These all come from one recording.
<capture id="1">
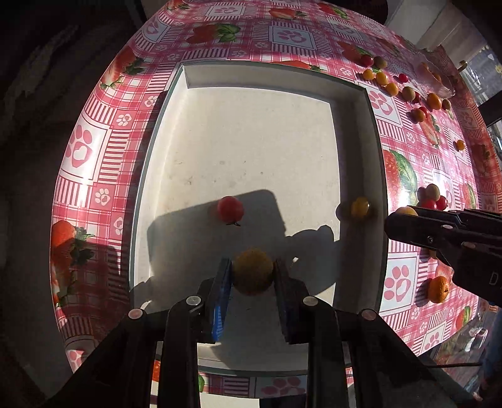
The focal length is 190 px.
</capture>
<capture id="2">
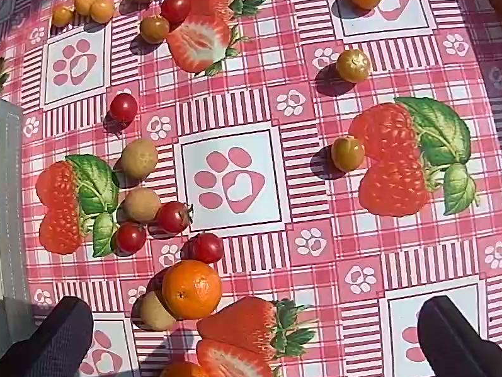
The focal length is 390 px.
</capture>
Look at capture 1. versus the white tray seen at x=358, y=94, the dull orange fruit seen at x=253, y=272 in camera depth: closer
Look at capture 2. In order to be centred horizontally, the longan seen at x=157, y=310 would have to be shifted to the right.
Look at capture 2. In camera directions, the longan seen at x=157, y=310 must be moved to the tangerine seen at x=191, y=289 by 2.6 centimetres to the right, 1.9 centimetres up and 1.3 centimetres back.
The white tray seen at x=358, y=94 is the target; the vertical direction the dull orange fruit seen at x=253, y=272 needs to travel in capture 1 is up.
